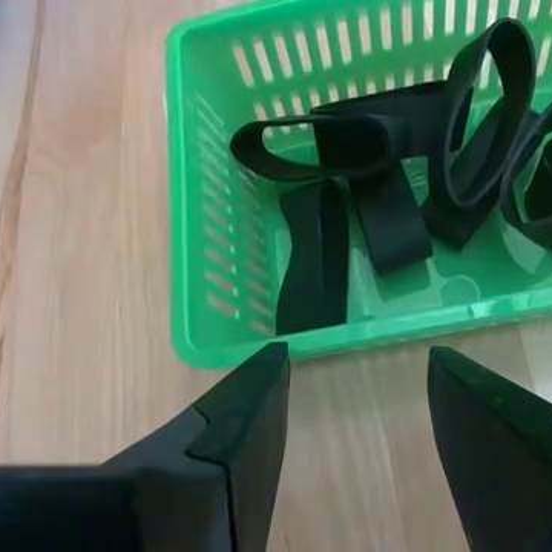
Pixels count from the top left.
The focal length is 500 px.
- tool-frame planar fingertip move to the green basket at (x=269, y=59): Left: 3 cm, up: 7 cm
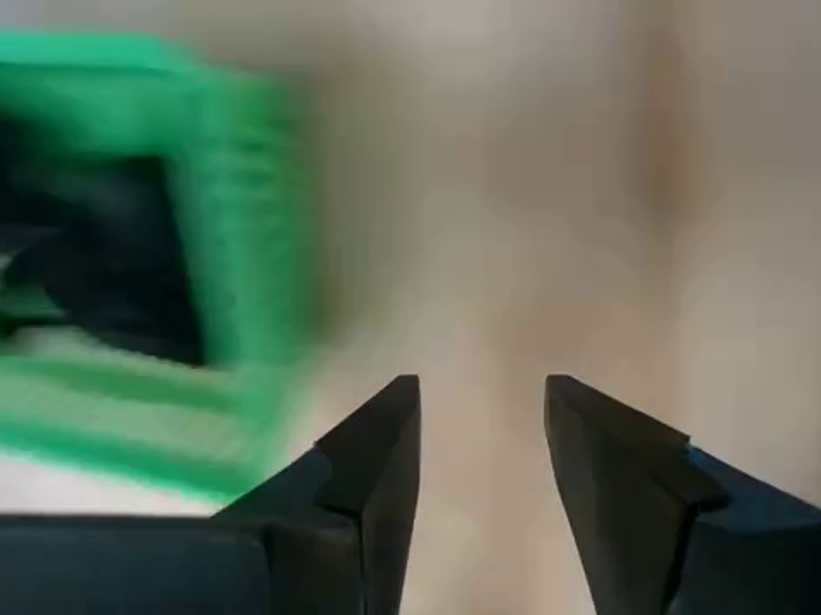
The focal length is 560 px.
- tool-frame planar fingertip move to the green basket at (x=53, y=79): Left: 11 cm, up: 6 cm
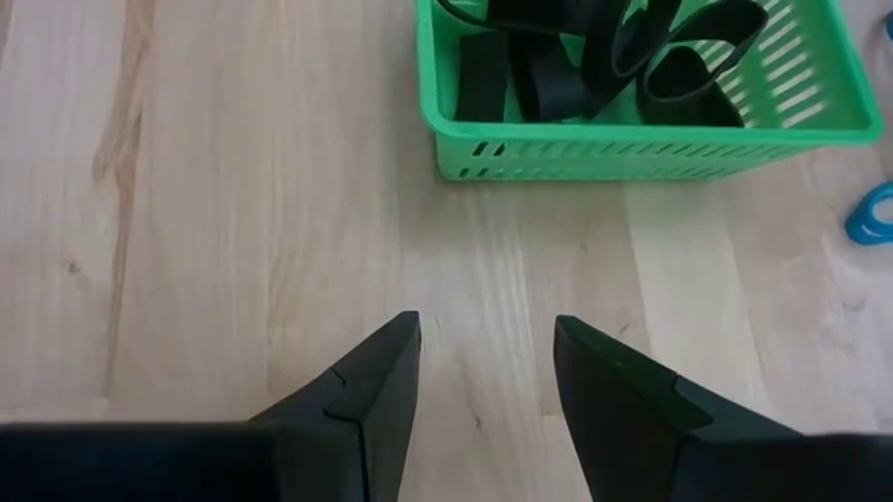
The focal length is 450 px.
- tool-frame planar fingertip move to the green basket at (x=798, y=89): Right: 12 cm, up: 5 cm
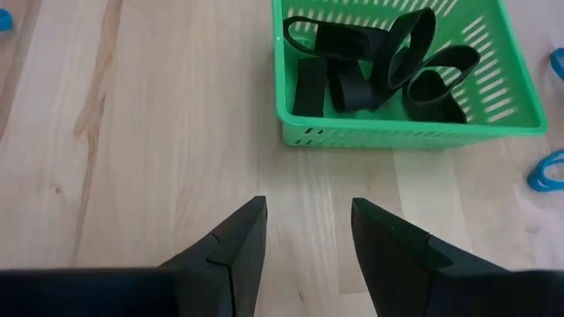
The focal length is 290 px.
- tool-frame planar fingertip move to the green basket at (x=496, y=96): Right: 12 cm, up: 3 cm
